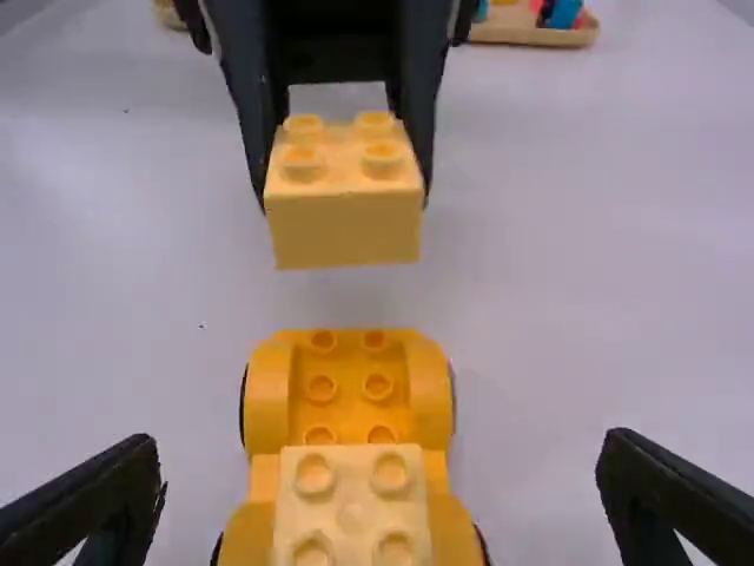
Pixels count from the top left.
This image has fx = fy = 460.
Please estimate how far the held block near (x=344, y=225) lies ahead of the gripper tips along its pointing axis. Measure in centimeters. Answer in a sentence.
The remaining forward travel before the fingers are even with the held block near (x=344, y=225) is 2.4 centimeters.

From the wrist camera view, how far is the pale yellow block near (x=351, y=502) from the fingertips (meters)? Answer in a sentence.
Measured at the fingertips, my distance to the pale yellow block near (x=351, y=502) is 0.013 meters.

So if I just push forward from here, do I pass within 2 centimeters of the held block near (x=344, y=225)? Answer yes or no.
no

